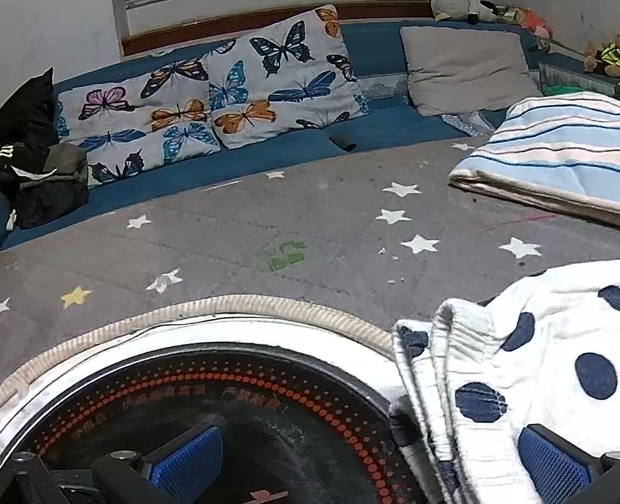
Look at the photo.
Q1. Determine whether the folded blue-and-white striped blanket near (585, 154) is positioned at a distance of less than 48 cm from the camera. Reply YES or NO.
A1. YES

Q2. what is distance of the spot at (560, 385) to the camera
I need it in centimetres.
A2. 14.6 cm

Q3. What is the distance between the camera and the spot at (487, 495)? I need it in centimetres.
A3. 10.5 cm

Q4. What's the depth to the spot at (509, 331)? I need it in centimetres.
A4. 17.0 cm

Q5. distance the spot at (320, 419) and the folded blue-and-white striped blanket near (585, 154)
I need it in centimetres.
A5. 30.8 cm

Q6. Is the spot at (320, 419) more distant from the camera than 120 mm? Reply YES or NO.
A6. YES

